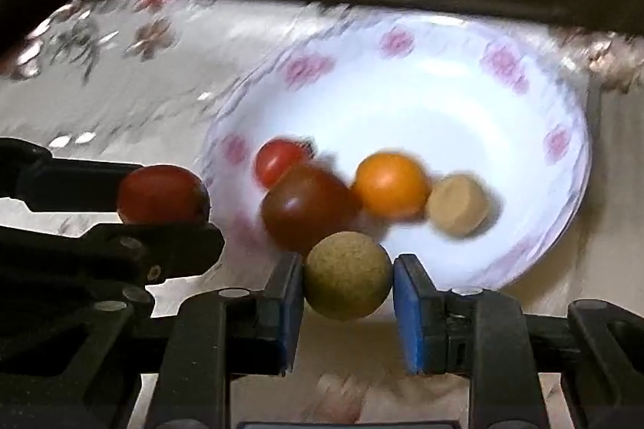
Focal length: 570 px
Should the photographer's focus distance for the orange fruit at column 390, row 185 be set farther or nearer compared with that for the round tan fruit at column 348, row 273?
(A) nearer
(B) farther
(B)
If a caption for this image read 'the orange fruit at column 390, row 185 is on the left, the small red tomato at column 280, row 160 is on the right', would the caption contain an error?
(A) no
(B) yes
(B)
Stretching a string straight from the camera to each, which of the dark red tomato at column 308, row 206 or the round tan fruit at column 348, row 273 needs less string?
(A) the dark red tomato
(B) the round tan fruit
(B)
Which way in the image should the small red tomato at column 280, row 160 be dragged so it ends up nearer the orange fruit at column 390, row 185, right or left?
(A) right
(B) left
(A)
